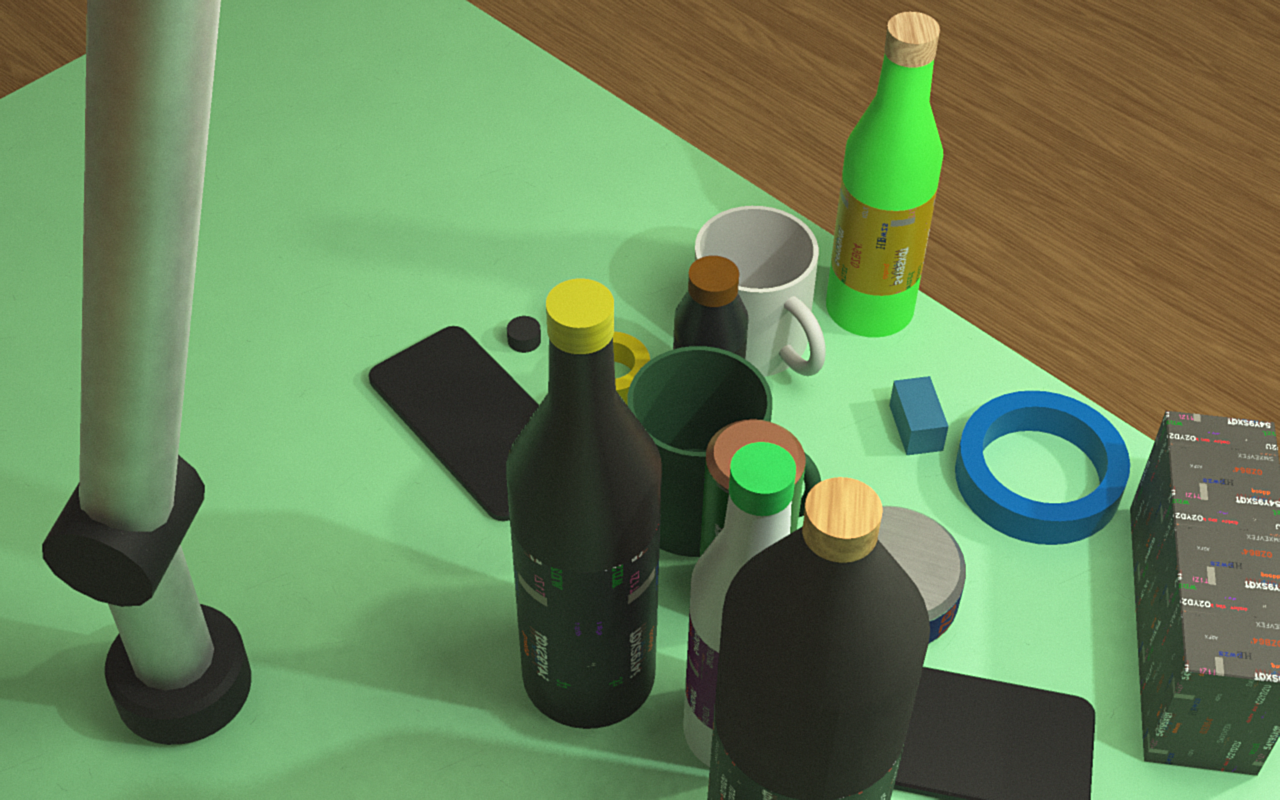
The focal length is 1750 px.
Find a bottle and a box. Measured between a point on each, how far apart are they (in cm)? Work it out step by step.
Bottle: at (585, 526), depth ≈ 83.0 cm
Box: at (1209, 593), depth ≈ 92.0 cm
Offset in the image plane ≈ 32.8 cm
Depth offset = 92.0 - 83.0 = 9.0 cm
Total distance = sqrt(offset in the image plane^2 + depth offset^2) = sqrt(32.8^2 + 9.0^2) = 34.0 cm
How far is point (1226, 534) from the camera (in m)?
0.945
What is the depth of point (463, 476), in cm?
107.6
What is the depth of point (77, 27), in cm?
246.1
